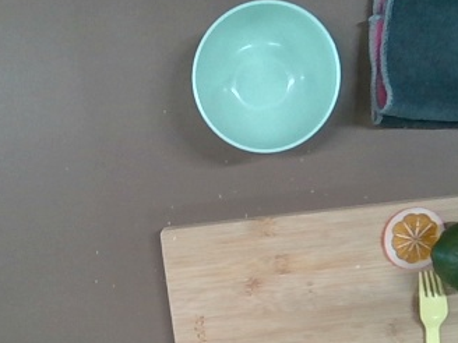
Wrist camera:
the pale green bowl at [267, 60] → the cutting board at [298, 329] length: 25.0 centimetres
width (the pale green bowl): 11.8 centimetres
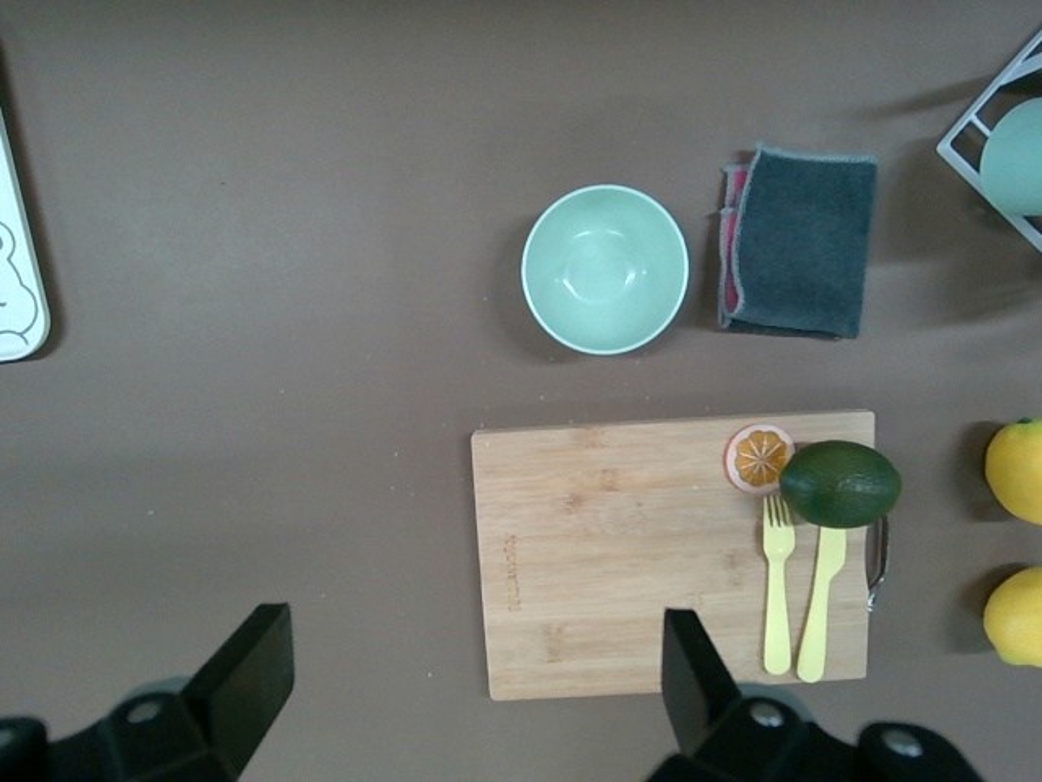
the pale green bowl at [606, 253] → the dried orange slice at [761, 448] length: 20.0 centimetres
